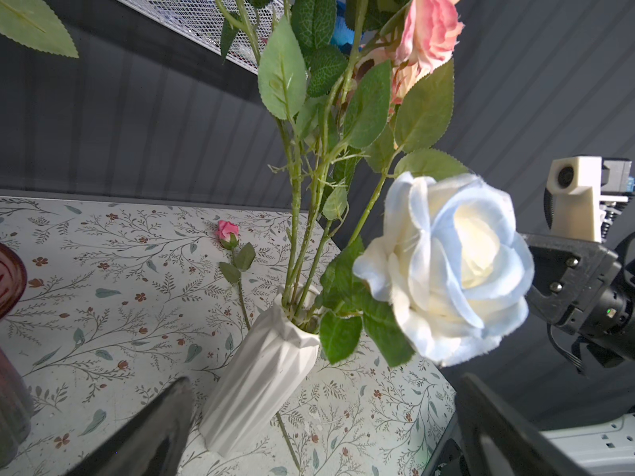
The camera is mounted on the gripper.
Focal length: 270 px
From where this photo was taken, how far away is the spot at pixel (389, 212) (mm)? 118 mm
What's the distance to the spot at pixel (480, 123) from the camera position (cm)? 68.0 cm
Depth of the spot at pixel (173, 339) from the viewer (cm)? 42.8 cm
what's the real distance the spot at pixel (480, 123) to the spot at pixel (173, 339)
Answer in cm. 81.8 cm
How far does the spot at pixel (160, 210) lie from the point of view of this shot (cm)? 62.1 cm
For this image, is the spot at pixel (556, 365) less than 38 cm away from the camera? no
